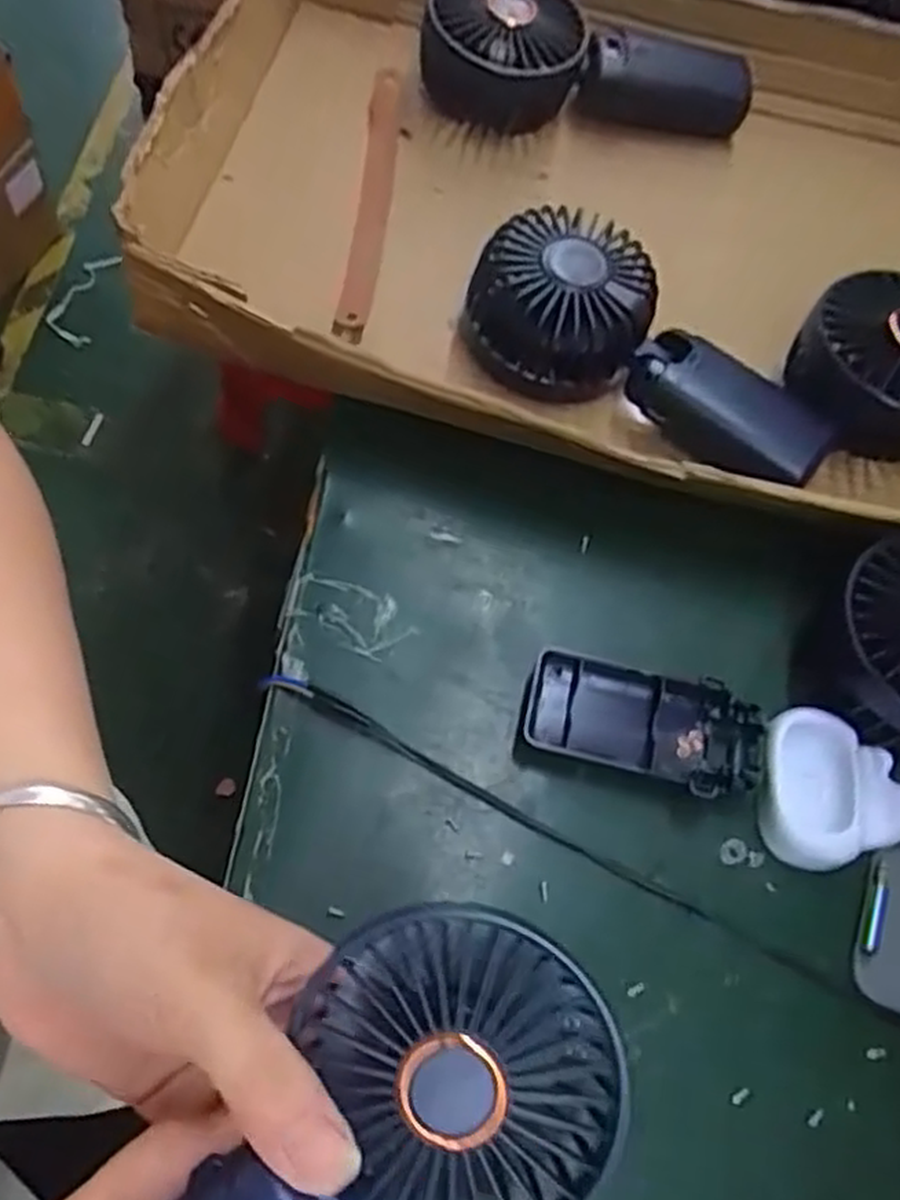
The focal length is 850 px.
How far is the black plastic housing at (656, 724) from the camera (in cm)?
34.6
